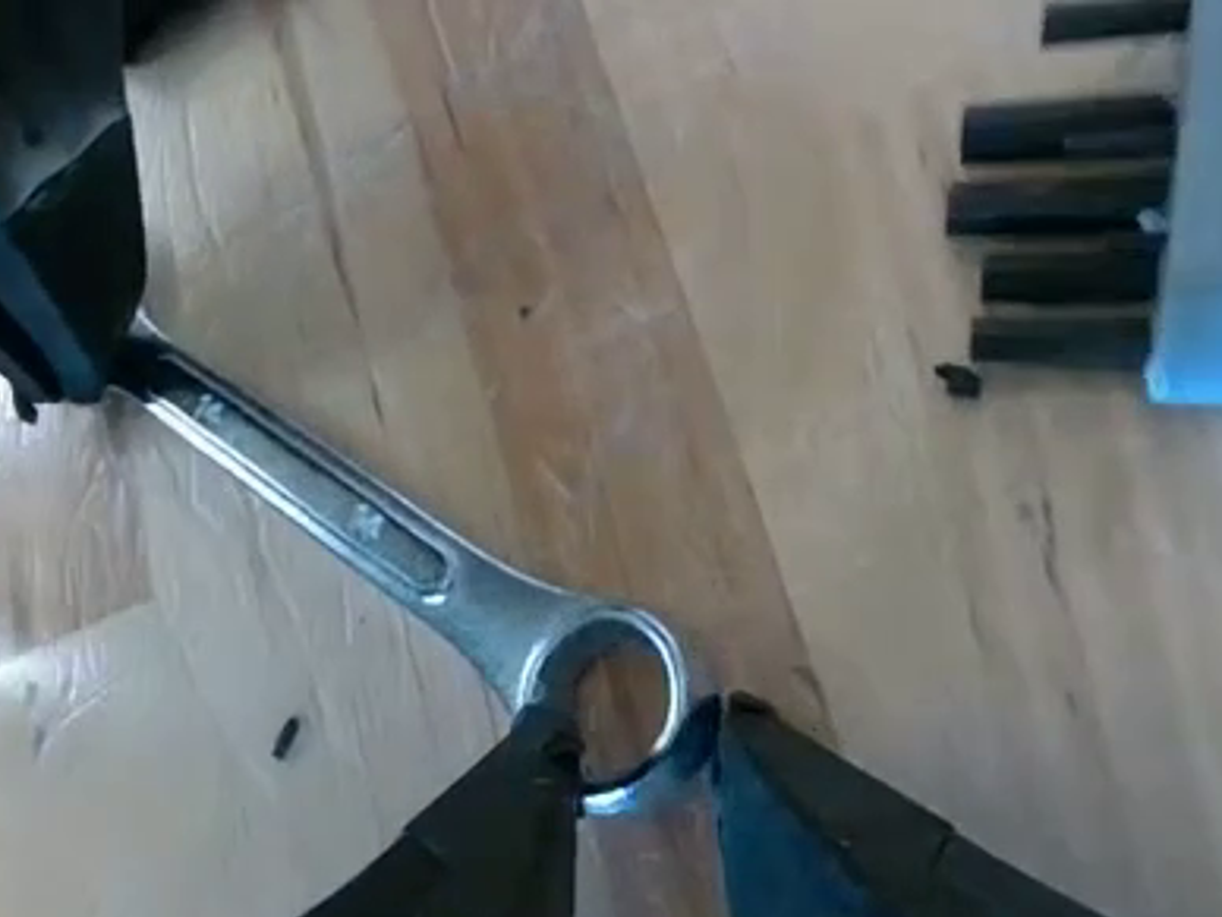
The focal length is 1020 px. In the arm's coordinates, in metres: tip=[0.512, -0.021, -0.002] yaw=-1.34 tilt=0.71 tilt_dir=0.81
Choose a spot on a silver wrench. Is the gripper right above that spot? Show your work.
Silver wrench: at (379, 546)
Spot straight below the gripper: (661, 752)
Offset right in the image: about -0.032 m
Offset up in the image: about 0.024 m
Image right, in the arm's axes = (cos(yaw), sin(yaw)) = (cos(-1.34), sin(-1.34)) = (0.229, -0.973)
Image up, in the arm's axes = (-sin(yaw), cos(yaw)) = (0.973, 0.229)
Move = offset right * image right + offset up * image up = -0.032 * (0.229, -0.973) + 0.024 * (0.973, 0.229) = (0.016, 0.037) m
New position = tip + move = (0.512, -0.021) + (0.016, 0.037) = (0.528, 0.016) m
Length of the move = sqrt(0.016^2 + 0.037^2) = 0.040 m
Lined up (within 0.02 m)? 0.040 >= 0.02, so no
